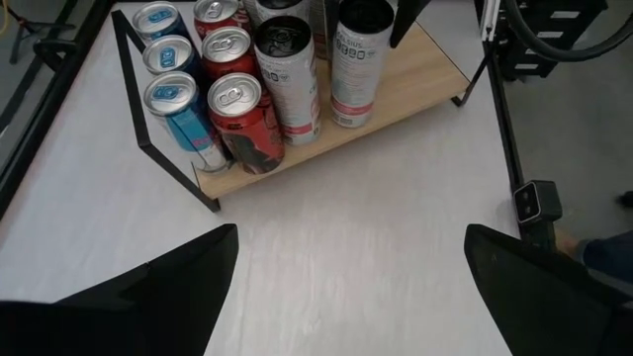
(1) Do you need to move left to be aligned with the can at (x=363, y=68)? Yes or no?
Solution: No.
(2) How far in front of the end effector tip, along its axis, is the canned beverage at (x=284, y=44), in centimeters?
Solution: 22.5 centimeters.
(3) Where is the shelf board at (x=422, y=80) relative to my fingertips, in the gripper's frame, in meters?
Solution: 0.138 meters to the right / 0.034 meters up / 0.389 meters forward.
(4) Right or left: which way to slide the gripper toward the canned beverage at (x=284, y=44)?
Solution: Left.
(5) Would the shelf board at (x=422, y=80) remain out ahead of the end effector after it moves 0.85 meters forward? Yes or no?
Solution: No.
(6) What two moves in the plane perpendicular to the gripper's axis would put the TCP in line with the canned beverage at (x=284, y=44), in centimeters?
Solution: 4.4 centimeters to the left / 7.4 centimeters up.
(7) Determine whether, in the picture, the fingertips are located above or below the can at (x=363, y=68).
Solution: Below.
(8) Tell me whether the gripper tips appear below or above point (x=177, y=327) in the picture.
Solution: Above.
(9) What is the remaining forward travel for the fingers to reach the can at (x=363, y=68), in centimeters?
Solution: 26.0 centimeters.
